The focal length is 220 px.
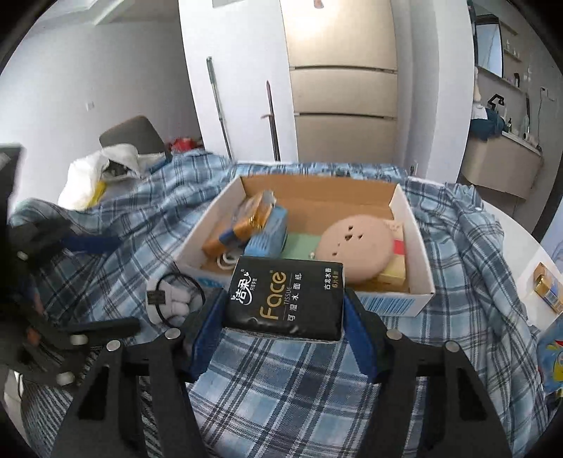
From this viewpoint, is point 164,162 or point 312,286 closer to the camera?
point 312,286

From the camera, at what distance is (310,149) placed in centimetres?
109.4

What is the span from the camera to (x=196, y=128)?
309.7 cm

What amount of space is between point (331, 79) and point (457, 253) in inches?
38.15

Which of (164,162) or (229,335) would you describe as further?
(164,162)

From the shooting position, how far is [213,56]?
46.31 inches

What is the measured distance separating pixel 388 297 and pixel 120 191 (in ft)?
1.65

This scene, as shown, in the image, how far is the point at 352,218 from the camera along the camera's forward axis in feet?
0.73

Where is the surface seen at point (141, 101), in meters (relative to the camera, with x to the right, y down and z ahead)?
(-1.834, -1.757, 2.007)

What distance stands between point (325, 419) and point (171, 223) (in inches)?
12.82

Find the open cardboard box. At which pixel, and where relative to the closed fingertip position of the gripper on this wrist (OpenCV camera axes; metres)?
(405,211), offset (0.152, -0.065, 0.104)

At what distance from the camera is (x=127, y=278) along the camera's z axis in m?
0.23

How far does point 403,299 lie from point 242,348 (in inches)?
5.61

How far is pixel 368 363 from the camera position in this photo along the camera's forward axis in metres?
0.07

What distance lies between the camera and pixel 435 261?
0.700 feet

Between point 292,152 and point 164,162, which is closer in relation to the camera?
point 164,162

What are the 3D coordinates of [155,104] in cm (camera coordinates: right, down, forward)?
(-173.0, -182.0, 222.7)

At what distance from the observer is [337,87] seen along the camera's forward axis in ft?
2.71
